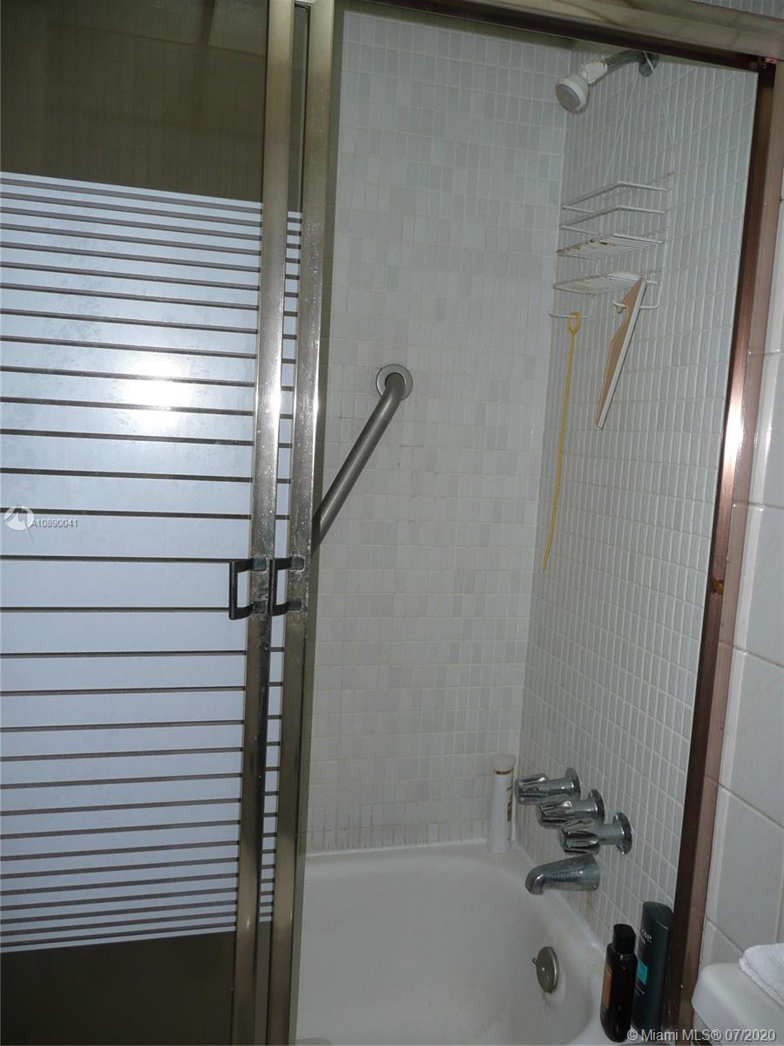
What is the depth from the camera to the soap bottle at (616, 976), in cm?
134.4
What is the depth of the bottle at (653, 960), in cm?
136.6
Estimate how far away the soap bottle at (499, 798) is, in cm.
191.6
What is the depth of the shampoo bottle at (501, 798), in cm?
191.6
